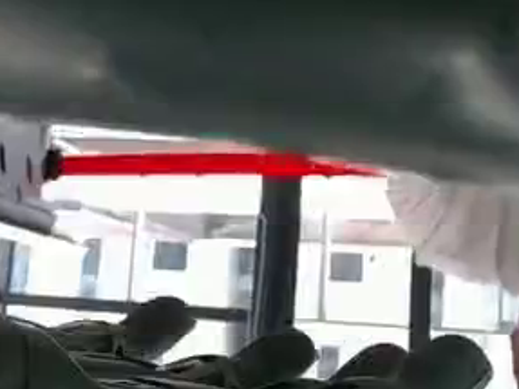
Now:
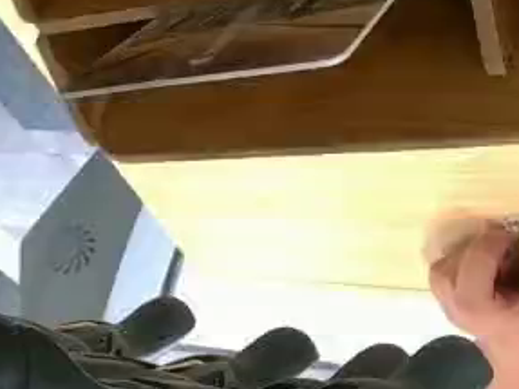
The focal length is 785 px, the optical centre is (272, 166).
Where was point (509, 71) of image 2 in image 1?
out of view
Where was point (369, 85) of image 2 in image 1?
out of view
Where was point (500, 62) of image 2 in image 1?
out of view
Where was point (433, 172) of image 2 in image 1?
out of view
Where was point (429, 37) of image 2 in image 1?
out of view
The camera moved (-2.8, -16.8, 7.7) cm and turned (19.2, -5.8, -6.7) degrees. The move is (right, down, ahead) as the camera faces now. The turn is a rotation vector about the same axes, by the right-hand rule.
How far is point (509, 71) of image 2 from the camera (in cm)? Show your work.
Match in image 1: out of view, so can't triangulate
Depth: about 15.3 cm
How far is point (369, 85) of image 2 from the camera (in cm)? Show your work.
Match in image 1: out of view, so can't triangulate
Depth: about 16.5 cm
